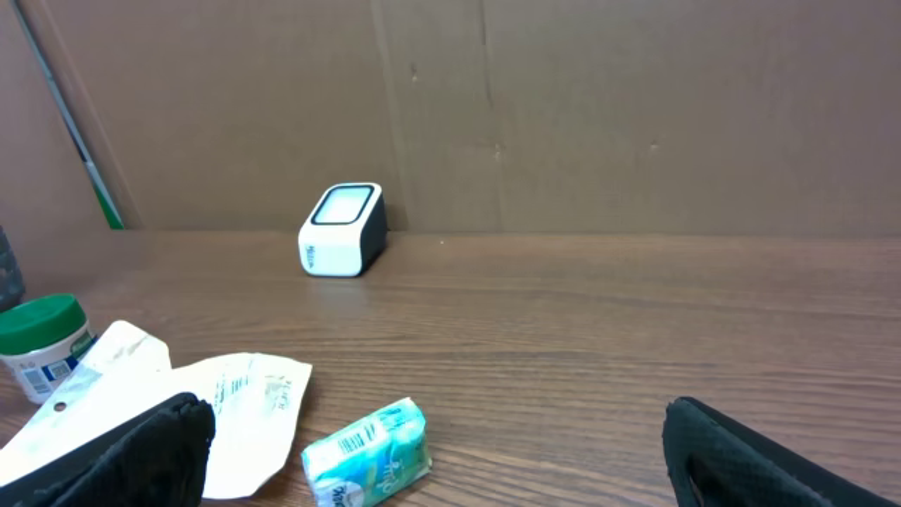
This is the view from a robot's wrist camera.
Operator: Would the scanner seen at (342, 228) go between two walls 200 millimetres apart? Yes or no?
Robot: Yes.
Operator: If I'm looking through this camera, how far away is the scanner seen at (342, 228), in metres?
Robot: 0.573 metres or so.
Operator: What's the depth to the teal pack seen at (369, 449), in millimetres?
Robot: 269 millimetres or so.
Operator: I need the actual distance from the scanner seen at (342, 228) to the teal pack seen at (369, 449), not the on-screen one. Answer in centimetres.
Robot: Close to 34.7 centimetres.
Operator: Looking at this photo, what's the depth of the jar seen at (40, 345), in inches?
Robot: Roughly 15.5 inches from the viewpoint.
